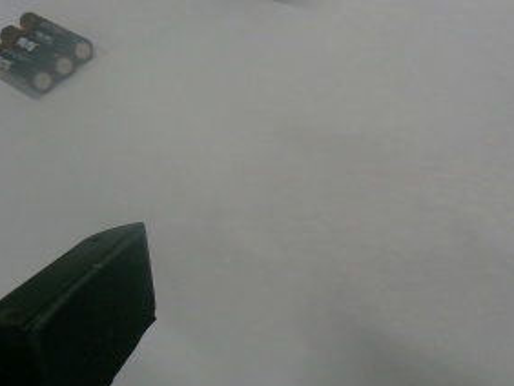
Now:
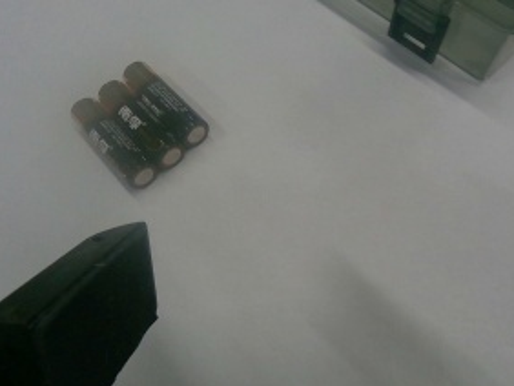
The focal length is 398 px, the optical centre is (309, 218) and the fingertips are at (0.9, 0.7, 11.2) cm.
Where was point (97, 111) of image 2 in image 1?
out of view
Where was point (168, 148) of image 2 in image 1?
[58, 57]
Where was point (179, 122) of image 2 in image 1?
[66, 41]
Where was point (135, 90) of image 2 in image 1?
[30, 28]
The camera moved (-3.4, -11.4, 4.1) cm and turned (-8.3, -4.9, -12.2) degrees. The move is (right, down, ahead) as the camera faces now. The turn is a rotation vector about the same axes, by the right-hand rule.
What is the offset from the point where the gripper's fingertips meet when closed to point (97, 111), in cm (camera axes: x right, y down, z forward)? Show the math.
In image 1: out of view, so can't triangulate
Depth: about 17.4 cm
Right of the camera = (x - centre x) * depth / focal length = (97 - 309) * 17.4 / 398 = -9.3 cm
Down from the camera = (y - centre y) * depth / focal length = (111 - 218) * 17.4 / 398 = -4.7 cm
From the fingertips = (right, down, depth) - fingertips = (-9.3, -4.7, 17.4) - (0.9, 0.7, 11.2) = (-10.2, -5.4, 6.2) cm
Between the fingers? no
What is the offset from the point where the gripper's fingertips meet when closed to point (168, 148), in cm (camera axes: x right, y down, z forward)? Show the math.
In image 1: (58, 57)
Lens distortion: small
Corrected for the turn = (58, 57) rotated by (8.3, 4.9, 12.2) degrees = (131, -54)
Disparity in y = -54 - 148 = -202 px
Pixels from centre = -54 - 218 = -272 px
Depth = (focal length * move down - pixels from centre * move ahead) / disparity = (398 * (-11.4) - (-272) * 4.1) / (-202) = (-4537.2 - (-1115.2)) / (-202) = -3422 / (-202) = 16.9 cm
Right of the camera = (x - centre x) * depth / focal length = (168 - 309) * 16.9 / 398 = -6.0 cm
Down from the camera = (y - centre y) * depth / focal length = (148 - 218) * 16.9 / 398 = -3.0 cm
From the fingertips = (right, down, depth) - fingertips = (-6.0, -3.0, 16.9) - (0.9, 0.7, 11.2) = (-6.9, -3.7, 5.7) cm
Between the fingers? no
